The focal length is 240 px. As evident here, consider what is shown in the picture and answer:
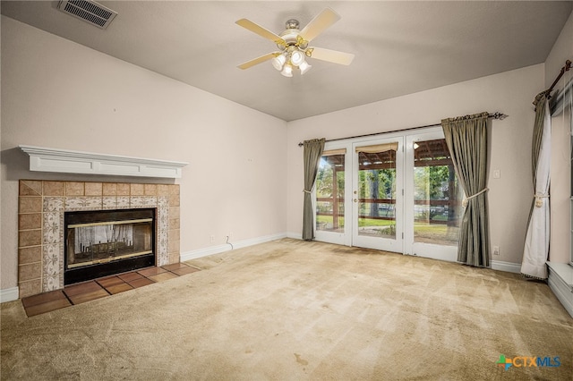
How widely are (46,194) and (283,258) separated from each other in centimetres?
325

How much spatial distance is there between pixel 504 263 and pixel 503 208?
0.80 meters

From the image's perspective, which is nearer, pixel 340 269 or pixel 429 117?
pixel 340 269

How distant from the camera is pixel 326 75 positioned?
368 cm

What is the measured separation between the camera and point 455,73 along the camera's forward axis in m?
3.66

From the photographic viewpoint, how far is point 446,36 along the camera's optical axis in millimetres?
2764

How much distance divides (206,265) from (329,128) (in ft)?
12.6

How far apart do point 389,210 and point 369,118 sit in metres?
1.91

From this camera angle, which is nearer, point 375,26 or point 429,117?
point 375,26

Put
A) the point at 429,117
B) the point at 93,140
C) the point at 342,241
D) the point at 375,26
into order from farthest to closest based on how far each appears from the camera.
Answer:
the point at 342,241, the point at 429,117, the point at 93,140, the point at 375,26

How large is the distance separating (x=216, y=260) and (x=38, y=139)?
272cm

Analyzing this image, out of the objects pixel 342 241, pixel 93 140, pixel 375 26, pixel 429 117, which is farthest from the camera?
pixel 342 241

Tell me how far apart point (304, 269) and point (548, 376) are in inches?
97.5

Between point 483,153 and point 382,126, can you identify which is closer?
point 483,153

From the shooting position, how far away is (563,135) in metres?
2.95

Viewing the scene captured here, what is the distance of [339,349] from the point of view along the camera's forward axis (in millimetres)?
1772

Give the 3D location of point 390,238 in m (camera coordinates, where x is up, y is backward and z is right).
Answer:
(-0.92, -4.65, 2.01)

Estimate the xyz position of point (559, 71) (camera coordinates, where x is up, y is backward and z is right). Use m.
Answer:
(1.38, -2.78, 3.14)

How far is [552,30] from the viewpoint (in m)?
2.66

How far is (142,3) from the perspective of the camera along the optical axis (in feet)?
7.58

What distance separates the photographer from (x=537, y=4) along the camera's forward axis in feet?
7.48

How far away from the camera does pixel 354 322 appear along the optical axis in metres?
2.14

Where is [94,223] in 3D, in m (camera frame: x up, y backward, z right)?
(-0.43, -3.18, -2.53)
